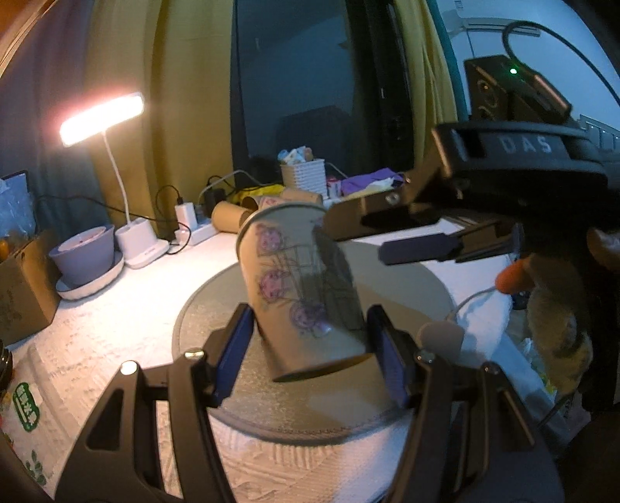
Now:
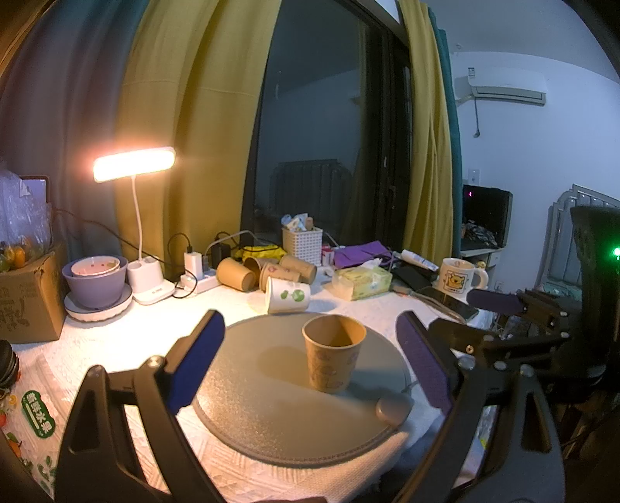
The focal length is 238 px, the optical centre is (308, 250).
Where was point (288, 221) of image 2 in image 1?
[285, 155]
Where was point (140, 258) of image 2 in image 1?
[128, 222]
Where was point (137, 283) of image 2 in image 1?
[128, 248]
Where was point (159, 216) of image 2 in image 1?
[142, 172]
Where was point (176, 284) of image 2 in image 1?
[171, 242]
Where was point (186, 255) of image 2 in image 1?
[177, 208]
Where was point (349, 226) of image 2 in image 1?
[355, 163]
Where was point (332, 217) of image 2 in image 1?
[335, 154]
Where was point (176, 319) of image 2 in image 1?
[168, 274]
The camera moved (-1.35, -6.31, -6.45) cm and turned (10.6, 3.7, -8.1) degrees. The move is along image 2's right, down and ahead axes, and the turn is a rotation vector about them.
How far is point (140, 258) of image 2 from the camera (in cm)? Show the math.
In image 1: (128, 222)
Lens distortion: too large to triangulate
Depth ≈ 44.7 cm
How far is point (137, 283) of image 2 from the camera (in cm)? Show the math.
In image 1: (128, 248)
Lens distortion: too large to triangulate
Depth ≈ 42.3 cm
